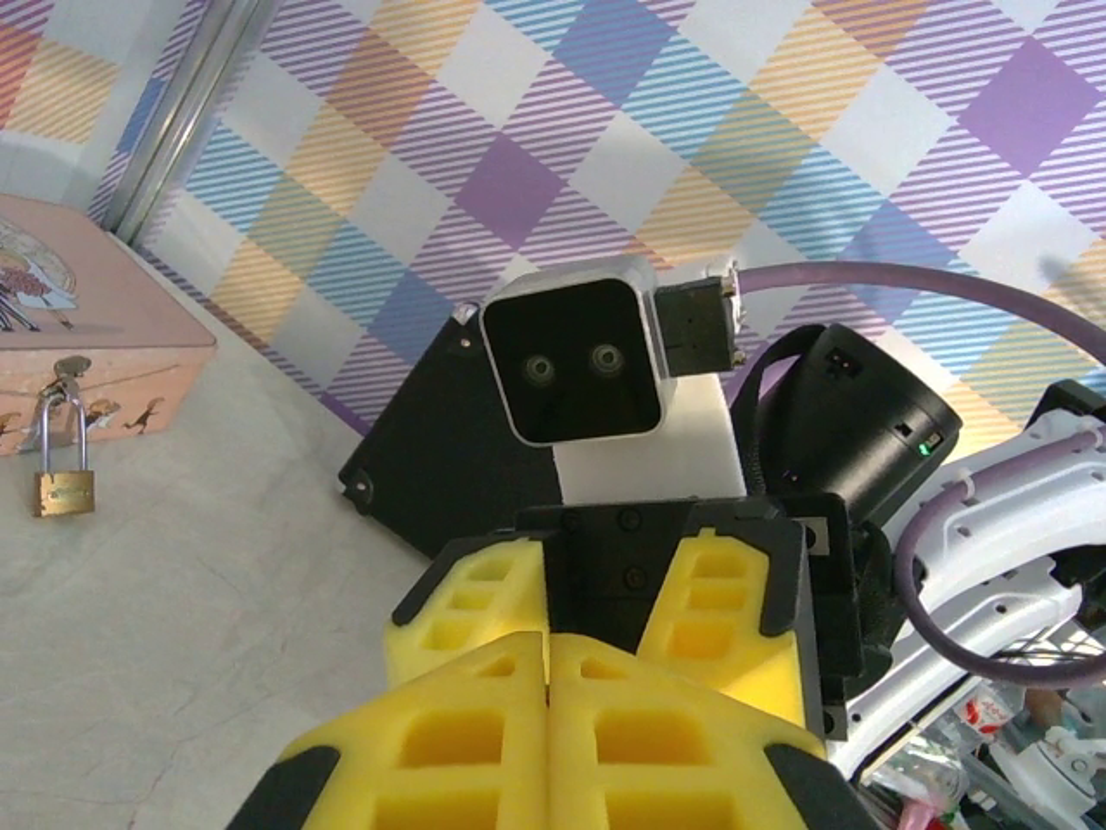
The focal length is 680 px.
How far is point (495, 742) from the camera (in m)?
0.07
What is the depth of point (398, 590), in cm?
55.6
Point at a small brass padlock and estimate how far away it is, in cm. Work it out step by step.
Pixel: (64, 472)
Edge pixels: (64, 386), (64, 514)
Apparent size = 514 − 386 = 128 px
True size ≈ 7.8 cm
Distance from the camera = focal length × true size / apparent size = 680 × 7.8 / 128 = 41.4 cm
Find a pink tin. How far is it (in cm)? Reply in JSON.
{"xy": [78, 305], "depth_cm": 43.6}
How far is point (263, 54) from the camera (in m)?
0.72
